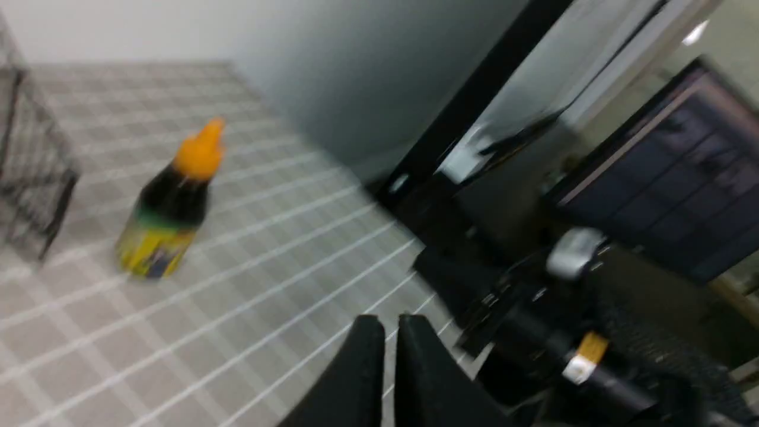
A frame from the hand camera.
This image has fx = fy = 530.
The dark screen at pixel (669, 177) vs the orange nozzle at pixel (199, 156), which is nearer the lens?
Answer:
orange nozzle
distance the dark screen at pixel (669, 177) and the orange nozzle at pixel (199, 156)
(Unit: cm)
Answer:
98.7
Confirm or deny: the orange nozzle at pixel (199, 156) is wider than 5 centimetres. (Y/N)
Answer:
N
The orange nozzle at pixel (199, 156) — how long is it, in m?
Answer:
0.055
